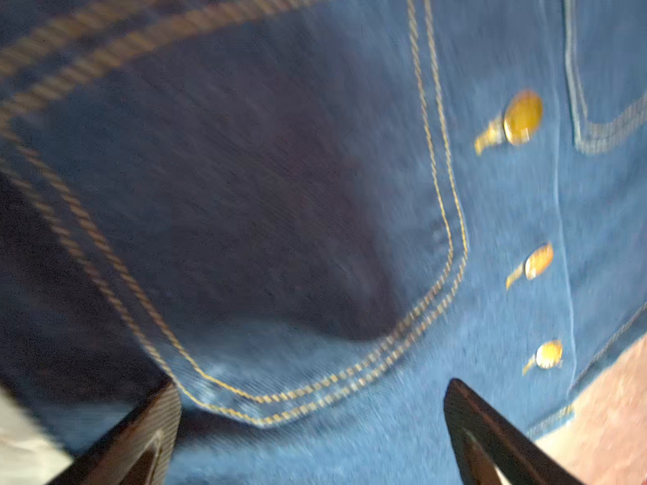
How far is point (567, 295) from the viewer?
167mm

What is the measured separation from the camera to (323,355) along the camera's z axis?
0.109 metres

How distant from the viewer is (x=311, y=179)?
0.088 m

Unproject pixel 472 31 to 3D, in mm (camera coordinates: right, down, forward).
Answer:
(49, -66, 92)

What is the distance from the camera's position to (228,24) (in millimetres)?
69

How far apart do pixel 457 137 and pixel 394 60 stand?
0.036 m

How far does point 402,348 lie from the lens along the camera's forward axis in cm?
12.4

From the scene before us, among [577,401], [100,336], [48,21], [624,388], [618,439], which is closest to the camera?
[48,21]

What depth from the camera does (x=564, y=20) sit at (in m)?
0.107

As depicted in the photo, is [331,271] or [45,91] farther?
[331,271]

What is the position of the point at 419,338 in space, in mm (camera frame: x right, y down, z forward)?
(43, 40, 126)

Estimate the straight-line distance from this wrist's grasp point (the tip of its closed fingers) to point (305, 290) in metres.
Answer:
0.034

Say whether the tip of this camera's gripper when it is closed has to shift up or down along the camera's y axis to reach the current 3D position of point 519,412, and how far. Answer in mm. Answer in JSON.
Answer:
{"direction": "down", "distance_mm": 58}

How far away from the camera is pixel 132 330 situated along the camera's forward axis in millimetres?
82

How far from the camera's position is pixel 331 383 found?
0.114 metres

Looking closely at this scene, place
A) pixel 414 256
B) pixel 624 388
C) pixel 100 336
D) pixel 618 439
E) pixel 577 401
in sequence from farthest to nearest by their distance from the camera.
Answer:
pixel 618 439
pixel 624 388
pixel 577 401
pixel 414 256
pixel 100 336

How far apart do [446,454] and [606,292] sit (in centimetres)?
14.4

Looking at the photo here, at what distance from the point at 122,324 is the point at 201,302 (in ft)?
0.076

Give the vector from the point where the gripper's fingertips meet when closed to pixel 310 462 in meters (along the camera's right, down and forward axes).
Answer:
(-0.001, 0.044, 0.031)

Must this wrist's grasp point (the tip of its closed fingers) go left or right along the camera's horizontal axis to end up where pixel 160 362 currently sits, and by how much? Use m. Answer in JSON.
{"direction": "left", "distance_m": 0.049}

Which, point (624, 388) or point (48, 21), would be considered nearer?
point (48, 21)

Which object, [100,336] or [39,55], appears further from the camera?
[100,336]

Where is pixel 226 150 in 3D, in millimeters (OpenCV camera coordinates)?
(-28, -25, 77)

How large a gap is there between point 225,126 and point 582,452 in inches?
17.53

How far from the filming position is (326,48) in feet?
0.253
